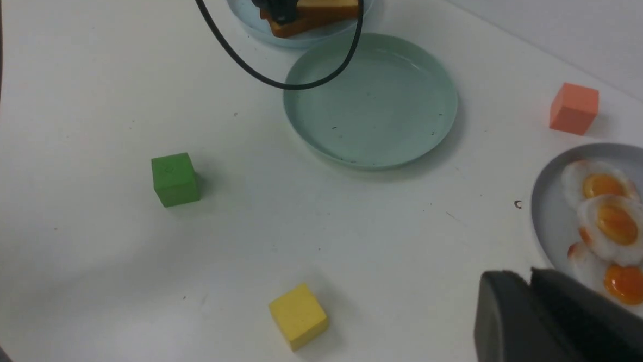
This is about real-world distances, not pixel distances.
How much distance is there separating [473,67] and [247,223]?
32.4 centimetres

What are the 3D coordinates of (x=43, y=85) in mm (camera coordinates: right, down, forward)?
(-314, -108, 564)

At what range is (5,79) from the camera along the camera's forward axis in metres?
0.568

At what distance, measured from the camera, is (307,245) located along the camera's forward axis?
1.506ft

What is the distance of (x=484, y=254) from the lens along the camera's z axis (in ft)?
1.491

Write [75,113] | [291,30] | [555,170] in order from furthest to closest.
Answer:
[291,30]
[75,113]
[555,170]

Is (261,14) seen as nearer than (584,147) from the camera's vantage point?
No

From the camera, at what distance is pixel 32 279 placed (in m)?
0.441

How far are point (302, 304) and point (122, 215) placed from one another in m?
0.204

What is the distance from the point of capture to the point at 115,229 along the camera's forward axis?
468mm

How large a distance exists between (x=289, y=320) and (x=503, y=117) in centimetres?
32.6

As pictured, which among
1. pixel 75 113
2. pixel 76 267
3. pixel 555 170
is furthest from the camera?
pixel 75 113

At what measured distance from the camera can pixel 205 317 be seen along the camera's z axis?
0.423m

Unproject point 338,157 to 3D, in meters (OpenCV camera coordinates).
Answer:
(0.017, -0.024, 0.508)

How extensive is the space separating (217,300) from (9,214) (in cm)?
22.4

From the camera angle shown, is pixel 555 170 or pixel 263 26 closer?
pixel 555 170

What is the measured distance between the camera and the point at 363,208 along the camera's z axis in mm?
480

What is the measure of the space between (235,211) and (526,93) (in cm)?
35.0

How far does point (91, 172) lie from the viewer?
19.73 inches

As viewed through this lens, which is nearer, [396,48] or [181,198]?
[181,198]

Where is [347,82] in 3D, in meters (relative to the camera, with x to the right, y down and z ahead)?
(0.029, -0.112, 0.562)

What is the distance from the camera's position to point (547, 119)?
1.768ft

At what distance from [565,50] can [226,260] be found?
0.450m
